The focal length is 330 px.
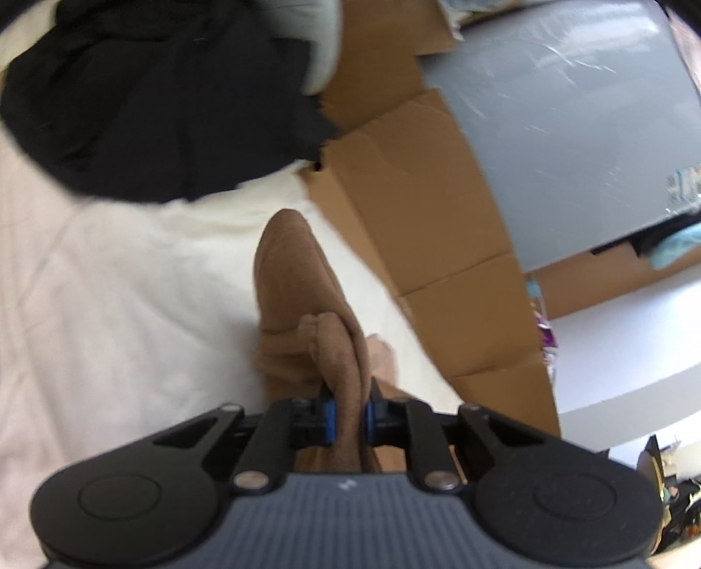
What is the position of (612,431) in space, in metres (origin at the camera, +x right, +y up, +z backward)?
(0.612, -0.291, -0.518)

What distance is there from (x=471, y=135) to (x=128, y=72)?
1.445 feet

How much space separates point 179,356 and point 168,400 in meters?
0.031

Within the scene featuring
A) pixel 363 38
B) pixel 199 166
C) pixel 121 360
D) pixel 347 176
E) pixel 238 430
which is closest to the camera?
pixel 238 430

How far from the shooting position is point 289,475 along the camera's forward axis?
0.060 metres

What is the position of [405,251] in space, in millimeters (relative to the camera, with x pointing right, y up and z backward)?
(93, 89, -511)

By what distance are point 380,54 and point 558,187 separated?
32.9 cm

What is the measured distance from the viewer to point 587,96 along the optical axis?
0.300 metres

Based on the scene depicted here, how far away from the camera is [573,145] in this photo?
34.9 cm

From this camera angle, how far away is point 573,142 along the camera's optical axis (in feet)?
1.136

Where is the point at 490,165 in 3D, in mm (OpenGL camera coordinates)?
(215, 212, -420)

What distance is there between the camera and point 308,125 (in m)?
0.249

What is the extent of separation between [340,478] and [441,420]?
0.045 meters

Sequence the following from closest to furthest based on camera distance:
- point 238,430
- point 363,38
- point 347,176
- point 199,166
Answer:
1. point 238,430
2. point 199,166
3. point 363,38
4. point 347,176

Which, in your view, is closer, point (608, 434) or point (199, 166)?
point (199, 166)

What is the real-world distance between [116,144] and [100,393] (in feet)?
0.477

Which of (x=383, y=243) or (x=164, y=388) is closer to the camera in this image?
(x=164, y=388)

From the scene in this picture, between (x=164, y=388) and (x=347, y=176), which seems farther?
(x=347, y=176)

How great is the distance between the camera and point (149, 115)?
0.148m

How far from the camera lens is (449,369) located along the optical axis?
577mm

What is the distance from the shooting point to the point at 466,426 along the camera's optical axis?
0.083 meters

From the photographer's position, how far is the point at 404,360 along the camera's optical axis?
450mm

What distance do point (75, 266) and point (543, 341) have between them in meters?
0.686
